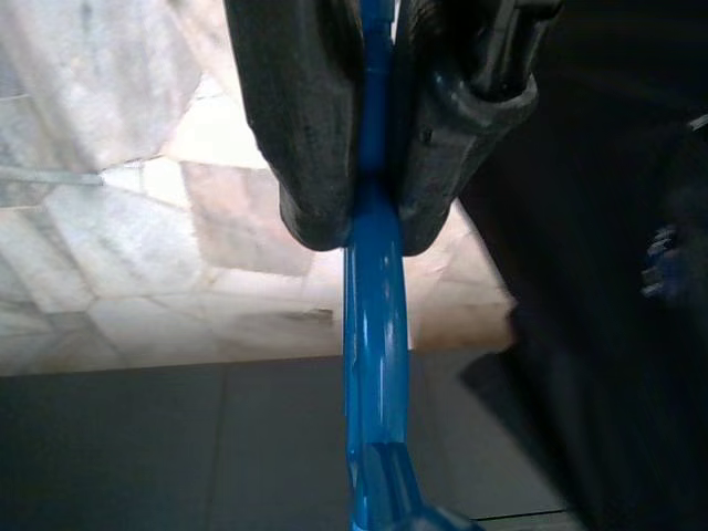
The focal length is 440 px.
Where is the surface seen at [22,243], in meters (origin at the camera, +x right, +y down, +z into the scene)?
(-0.666, -0.053, 0.886)

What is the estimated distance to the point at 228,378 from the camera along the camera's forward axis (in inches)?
32.99

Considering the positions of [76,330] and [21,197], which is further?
[76,330]

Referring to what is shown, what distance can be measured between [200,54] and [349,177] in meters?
0.750

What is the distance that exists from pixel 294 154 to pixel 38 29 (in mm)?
827

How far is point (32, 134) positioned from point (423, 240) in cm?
90.2

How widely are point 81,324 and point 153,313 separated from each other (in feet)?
0.569

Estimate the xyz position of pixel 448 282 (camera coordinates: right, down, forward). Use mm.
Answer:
(223, 29, 1074)

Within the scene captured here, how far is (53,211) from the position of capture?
0.849m

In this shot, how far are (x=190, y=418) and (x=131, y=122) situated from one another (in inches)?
20.77

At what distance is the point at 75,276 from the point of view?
949mm

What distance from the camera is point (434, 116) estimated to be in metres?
0.060

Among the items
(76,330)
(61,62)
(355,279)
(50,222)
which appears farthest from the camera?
(76,330)

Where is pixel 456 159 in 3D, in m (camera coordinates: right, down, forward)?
(0.015, -0.016, 0.065)

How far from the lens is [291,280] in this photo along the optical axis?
3.348 ft

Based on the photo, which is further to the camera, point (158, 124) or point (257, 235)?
point (257, 235)

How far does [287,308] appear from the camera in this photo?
1077mm

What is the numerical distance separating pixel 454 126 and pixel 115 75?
0.813 metres

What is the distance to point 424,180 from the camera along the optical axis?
7.2 centimetres

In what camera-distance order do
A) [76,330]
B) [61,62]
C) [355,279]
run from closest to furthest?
[355,279]
[61,62]
[76,330]

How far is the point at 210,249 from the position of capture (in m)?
0.941

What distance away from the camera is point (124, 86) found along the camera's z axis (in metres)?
0.720

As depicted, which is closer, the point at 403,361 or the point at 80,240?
the point at 403,361
